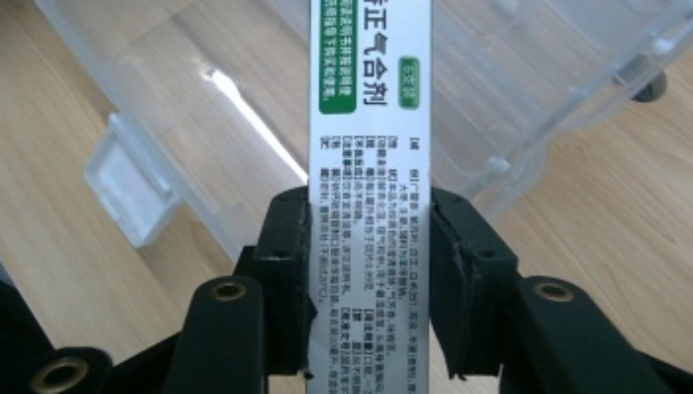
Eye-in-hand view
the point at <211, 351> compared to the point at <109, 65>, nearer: the point at <211, 351>
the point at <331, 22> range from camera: 10 cm
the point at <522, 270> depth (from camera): 34 cm
